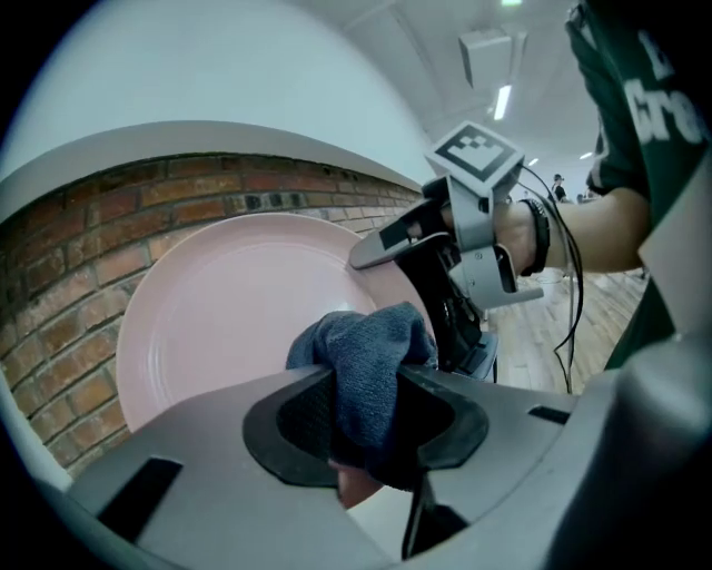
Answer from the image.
The camera is separated from the bunched blue cloth at pixel 373,346 by 0.091 meters.
The estimated distance from the pink plate at pixel 224,324 to the spot at 302,174 is 0.521 meters.
The estimated distance from the spot at 471,220 to the bunched blue cloth at pixel 373,346 is 0.109 meters.
As for the spot at 302,174 and the spot at 471,220, the farther away is the spot at 302,174.
Seen from the camera, the spot at 319,239 lies further off than the pink plate at pixel 224,324 by about 0.049 meters.
Relative to the camera, the spot at 387,397 sits at a depth of 0.085 meters.
